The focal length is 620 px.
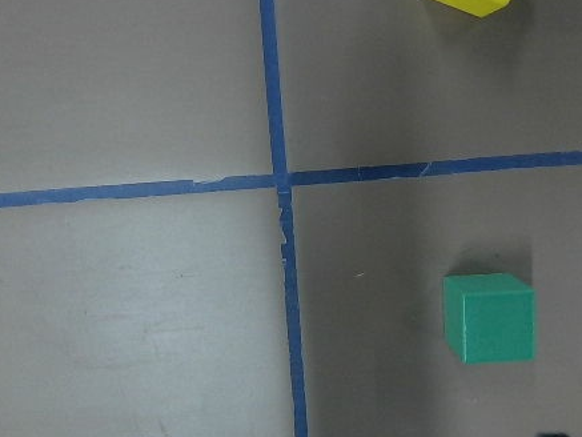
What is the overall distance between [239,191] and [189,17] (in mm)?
123

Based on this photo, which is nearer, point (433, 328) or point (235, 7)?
point (235, 7)

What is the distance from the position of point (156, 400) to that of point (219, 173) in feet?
0.586

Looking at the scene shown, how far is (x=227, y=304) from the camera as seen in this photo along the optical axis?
0.456 meters

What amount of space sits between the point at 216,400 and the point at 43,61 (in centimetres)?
27.4

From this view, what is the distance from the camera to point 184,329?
0.458 metres

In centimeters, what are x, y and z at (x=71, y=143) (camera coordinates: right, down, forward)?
(-15.4, -5.3, 43.6)

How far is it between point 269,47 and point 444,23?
12.2 cm

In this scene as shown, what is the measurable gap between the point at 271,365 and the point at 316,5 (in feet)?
0.857

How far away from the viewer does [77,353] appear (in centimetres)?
45.9

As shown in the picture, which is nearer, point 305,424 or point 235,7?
point 235,7

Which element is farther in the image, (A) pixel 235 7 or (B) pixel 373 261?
(B) pixel 373 261

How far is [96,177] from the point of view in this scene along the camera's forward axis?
440 millimetres

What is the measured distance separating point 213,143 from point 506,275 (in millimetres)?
233

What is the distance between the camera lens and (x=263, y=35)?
42.8 centimetres

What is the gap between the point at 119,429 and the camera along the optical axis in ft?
1.538

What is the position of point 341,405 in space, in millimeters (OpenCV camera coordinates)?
(39, 143, 470)

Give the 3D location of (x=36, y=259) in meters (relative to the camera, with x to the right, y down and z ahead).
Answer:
(-0.184, 0.029, 0.447)

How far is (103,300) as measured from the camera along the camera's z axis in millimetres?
453

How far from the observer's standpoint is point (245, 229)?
0.448m

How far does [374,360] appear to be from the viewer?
18.30 inches
